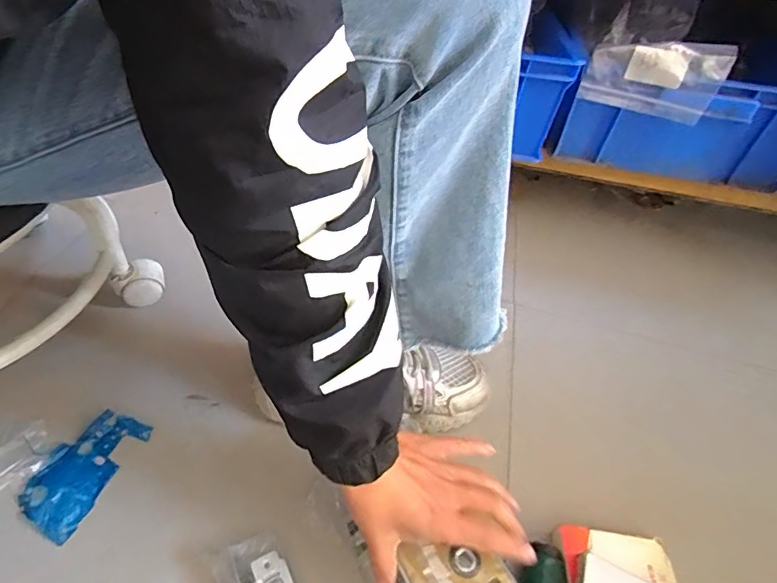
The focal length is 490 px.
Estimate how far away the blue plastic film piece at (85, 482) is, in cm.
46.3
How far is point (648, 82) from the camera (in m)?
0.57
